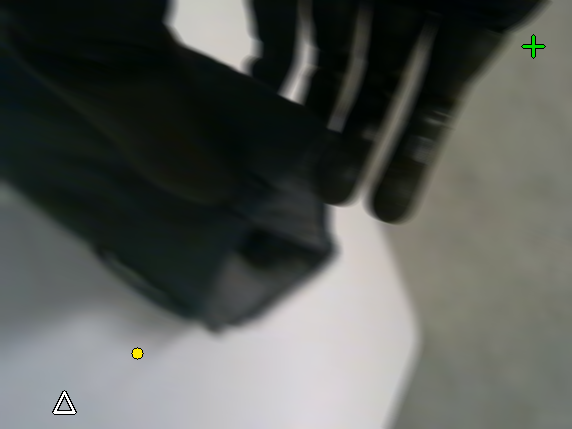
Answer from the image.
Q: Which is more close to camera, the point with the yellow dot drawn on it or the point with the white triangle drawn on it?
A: The point with the white triangle drawn on it.
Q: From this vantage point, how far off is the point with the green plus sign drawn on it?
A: 48.6 cm.
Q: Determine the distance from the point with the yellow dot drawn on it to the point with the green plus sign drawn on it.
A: 62.6 cm.
